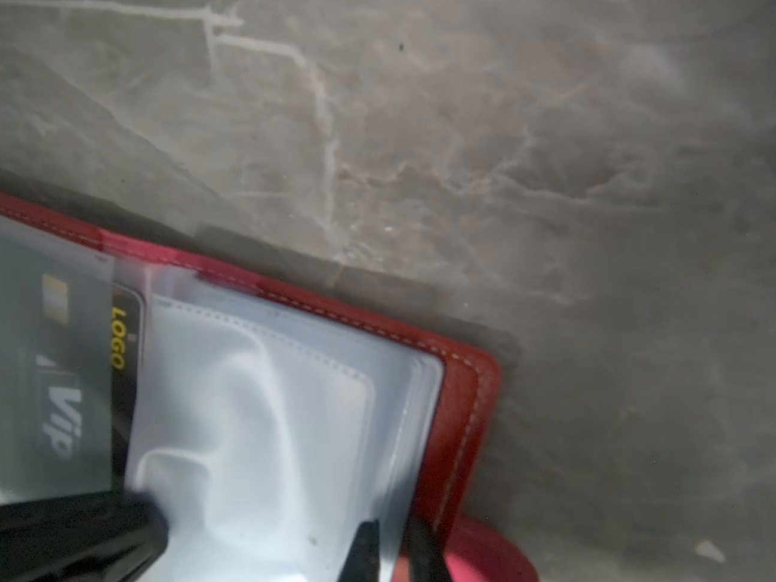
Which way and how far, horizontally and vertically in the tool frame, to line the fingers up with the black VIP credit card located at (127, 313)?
6.4 centimeters to the left; 4.2 centimeters up

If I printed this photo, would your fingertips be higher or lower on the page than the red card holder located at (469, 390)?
lower

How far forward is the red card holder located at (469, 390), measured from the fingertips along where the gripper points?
approximately 0.9 centimeters

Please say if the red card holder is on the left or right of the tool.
right

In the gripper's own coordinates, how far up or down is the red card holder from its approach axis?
3.4 centimeters up

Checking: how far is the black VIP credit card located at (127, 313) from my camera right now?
approximately 10.0 centimeters

